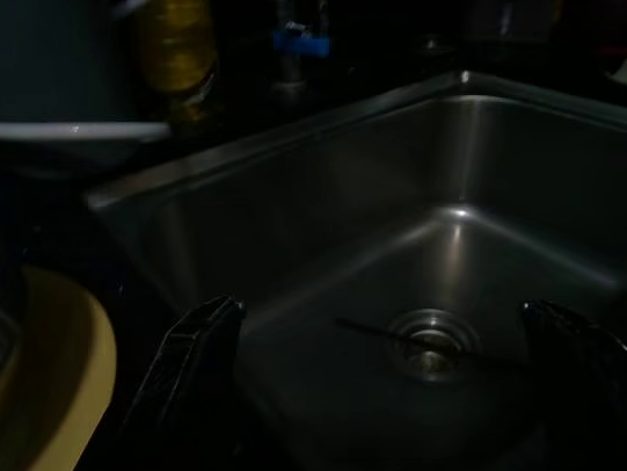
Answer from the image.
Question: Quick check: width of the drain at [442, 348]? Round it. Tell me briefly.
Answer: 0.11 m, roughly.

